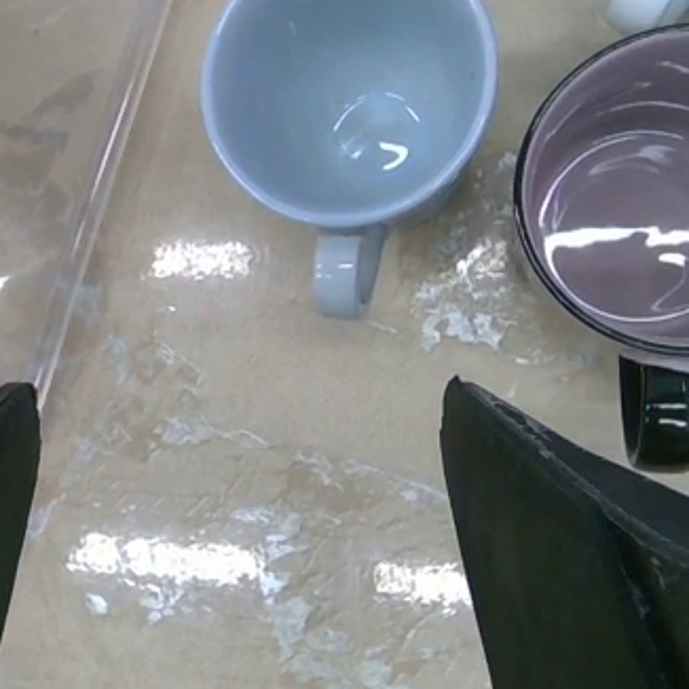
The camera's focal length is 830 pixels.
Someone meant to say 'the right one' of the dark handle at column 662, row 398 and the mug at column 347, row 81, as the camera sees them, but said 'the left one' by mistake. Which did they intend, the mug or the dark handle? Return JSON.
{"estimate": "the dark handle"}
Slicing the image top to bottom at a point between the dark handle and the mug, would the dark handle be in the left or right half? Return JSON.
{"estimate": "right"}
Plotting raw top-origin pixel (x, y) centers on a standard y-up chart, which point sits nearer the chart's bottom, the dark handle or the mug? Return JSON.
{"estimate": "the mug"}
